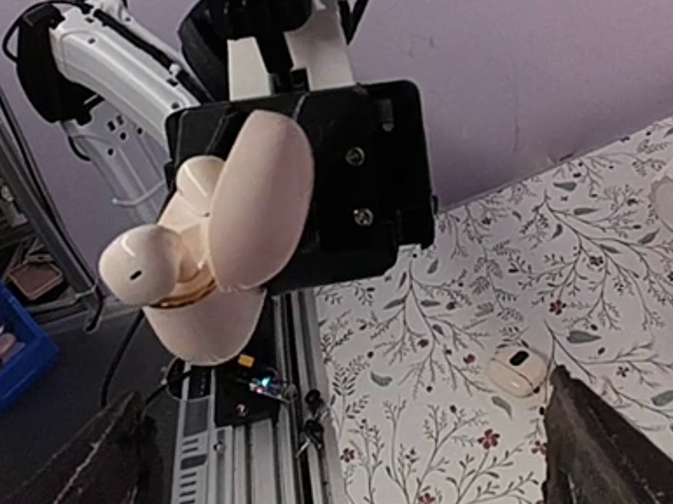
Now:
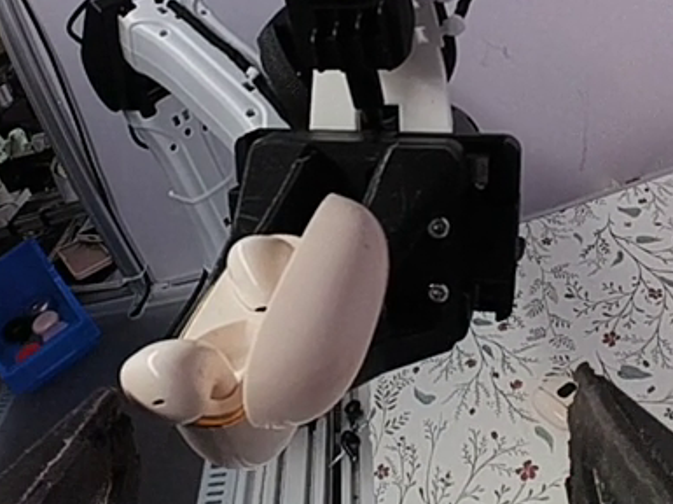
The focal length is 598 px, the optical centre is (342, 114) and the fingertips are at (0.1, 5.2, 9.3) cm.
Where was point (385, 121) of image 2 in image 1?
[296, 85]
